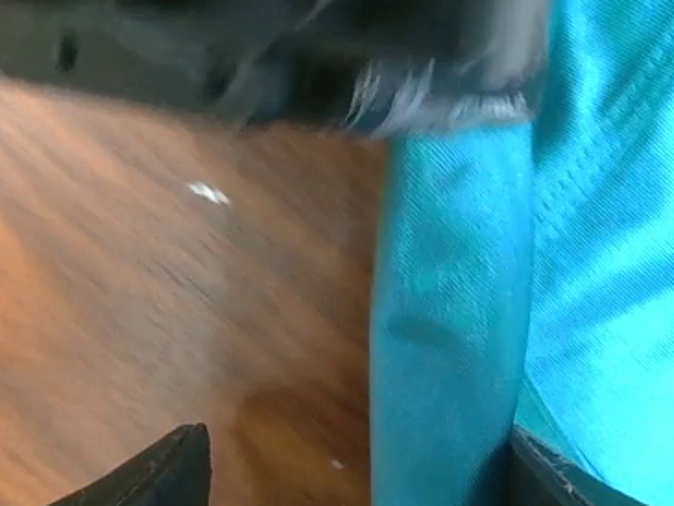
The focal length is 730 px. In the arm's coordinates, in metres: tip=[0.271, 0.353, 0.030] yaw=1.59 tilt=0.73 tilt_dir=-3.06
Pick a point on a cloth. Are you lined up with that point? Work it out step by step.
Cloth: pixel (669, 277)
Where the gripper would land, going straight down: (353, 420)
Gap right in the picture ≈ 0.069 m
Gap up in the picture ≈ 0.033 m
Picture right, in the arm's axes = (cos(yaw), sin(yaw)) = (cos(1.59), sin(1.59)) = (-0.019, 1.000)
Picture up, in the arm's axes = (-sin(yaw), cos(yaw)) = (-1.000, -0.019)
Move = gap right × picture right + gap up × picture up = 0.069 × (-0.019, 1.000) + 0.033 × (-1.000, -0.019) = (-0.034, 0.068) m
New position = tip + move = (0.271, 0.353) + (-0.034, 0.068) = (0.237, 0.421) m
Distance to move = √((-0.034)² + 0.068²) = 0.076 m
Lined up (within 0.02 m)? 0.076 ≥ 0.02, so no
